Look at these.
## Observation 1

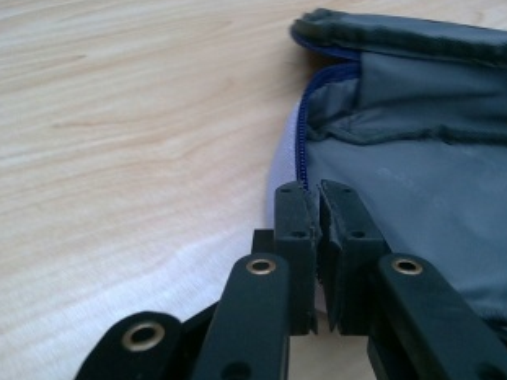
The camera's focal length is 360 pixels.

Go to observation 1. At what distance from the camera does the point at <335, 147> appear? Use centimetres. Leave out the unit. 18.1
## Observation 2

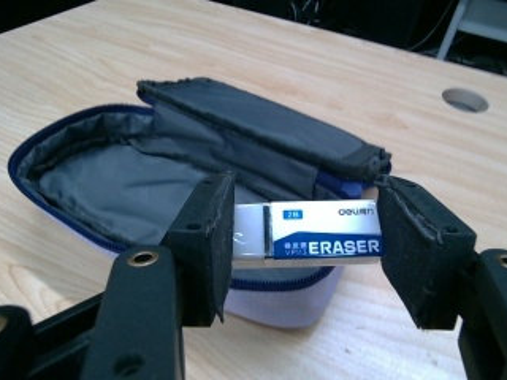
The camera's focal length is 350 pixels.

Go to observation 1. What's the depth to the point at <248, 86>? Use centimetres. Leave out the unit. 20.5
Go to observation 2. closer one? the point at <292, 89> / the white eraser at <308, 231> white eraser at <308, 231>
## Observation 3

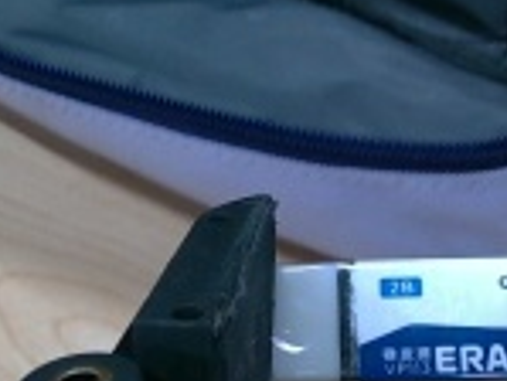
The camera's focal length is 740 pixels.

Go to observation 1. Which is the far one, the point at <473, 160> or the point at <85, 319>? point at <473, 160>
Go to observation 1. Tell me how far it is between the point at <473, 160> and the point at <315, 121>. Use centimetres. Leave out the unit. 8.4
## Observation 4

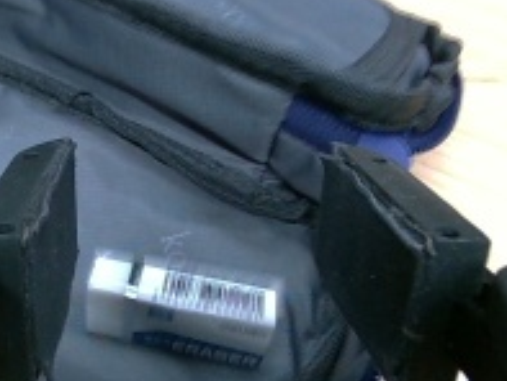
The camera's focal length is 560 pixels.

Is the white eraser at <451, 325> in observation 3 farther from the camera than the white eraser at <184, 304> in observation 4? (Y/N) N.
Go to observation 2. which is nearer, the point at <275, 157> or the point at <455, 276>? point at <455, 276>
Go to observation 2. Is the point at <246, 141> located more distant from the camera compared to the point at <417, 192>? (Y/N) Y.
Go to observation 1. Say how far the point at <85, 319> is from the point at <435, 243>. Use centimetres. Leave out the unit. 13.7
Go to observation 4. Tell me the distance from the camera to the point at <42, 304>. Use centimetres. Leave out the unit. 7.5
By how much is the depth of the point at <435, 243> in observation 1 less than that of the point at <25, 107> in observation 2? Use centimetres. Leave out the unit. 20.5
